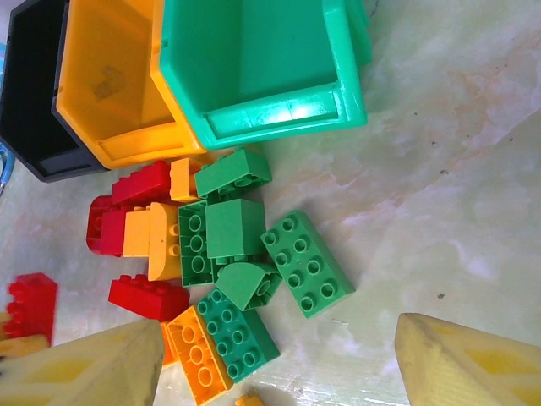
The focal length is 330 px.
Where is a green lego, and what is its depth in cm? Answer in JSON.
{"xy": [310, 271], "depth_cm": 20.5}
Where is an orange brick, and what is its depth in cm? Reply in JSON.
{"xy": [207, 376], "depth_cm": 23.6}
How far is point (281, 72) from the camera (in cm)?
25.9
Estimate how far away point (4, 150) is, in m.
0.479
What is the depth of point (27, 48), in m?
0.352
